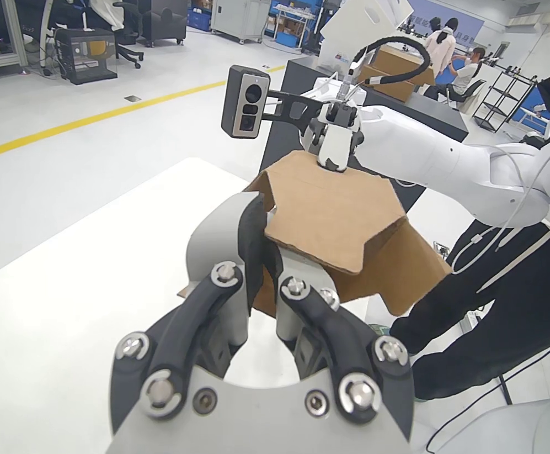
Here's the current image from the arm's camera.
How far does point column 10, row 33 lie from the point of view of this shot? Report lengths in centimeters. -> 193.6 centimeters
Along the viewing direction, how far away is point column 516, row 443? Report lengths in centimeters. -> 26.3 centimeters
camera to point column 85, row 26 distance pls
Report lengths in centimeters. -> 226.1 centimeters
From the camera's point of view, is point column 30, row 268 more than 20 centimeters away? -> Yes
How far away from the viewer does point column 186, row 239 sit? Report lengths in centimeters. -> 55.8 centimeters
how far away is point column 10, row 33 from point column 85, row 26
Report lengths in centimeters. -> 64.4 centimeters
